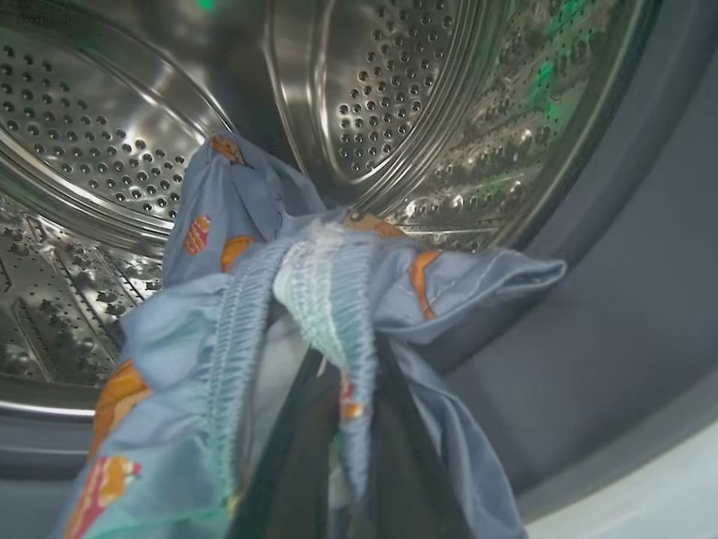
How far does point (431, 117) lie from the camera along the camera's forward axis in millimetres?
359

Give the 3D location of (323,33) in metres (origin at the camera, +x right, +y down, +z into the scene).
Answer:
(-0.032, -0.218, 0.328)

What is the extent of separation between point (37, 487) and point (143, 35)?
334 millimetres

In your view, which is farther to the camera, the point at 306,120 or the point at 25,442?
the point at 306,120

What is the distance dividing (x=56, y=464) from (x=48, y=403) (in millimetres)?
31

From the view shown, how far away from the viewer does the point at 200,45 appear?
1.036 feet

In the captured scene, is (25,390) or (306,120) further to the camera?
(306,120)

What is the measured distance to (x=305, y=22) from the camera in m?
0.320

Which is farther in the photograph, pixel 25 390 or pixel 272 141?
pixel 272 141

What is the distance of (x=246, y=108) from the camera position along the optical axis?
0.350m

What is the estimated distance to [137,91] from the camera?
1.059ft

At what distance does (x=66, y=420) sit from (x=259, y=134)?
0.288 m

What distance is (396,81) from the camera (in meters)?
0.358

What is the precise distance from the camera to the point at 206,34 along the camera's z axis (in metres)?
0.311

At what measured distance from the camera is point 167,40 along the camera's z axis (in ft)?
1.007

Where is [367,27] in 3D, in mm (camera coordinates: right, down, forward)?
(8, -225, 331)

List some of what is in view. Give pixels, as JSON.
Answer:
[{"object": "steel drum", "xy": [67, 149]}, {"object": "grey gasket", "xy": [667, 263]}]

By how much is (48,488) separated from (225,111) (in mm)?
319
